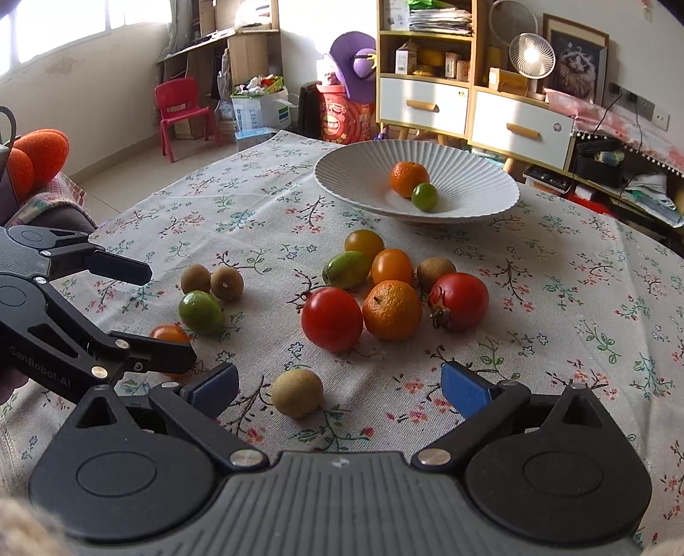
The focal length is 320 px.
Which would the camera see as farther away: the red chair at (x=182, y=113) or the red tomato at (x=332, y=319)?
The red chair is the farther one.
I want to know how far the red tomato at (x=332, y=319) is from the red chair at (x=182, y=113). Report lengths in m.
I get 2.024 m.
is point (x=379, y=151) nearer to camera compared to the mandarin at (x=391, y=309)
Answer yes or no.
no
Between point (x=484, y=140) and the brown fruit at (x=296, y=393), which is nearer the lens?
Looks like the brown fruit at (x=296, y=393).
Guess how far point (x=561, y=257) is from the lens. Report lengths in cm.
Its depth is about 25.0 cm.
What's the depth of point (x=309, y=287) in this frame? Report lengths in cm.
23.5 cm.
